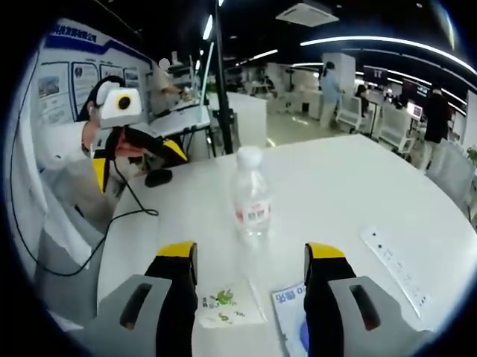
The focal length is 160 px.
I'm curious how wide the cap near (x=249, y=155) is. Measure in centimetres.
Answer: Roughly 3.0 cm
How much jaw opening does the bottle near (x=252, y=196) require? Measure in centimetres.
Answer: Roughly 4.9 cm
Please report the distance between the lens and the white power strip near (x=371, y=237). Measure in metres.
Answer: Roughly 0.234 m
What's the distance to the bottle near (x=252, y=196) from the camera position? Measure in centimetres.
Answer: Roughly 20.6 cm
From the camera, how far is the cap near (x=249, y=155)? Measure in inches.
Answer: Roughly 7.3 in
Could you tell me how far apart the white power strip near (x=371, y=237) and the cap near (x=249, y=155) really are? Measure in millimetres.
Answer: Roughly 308 mm
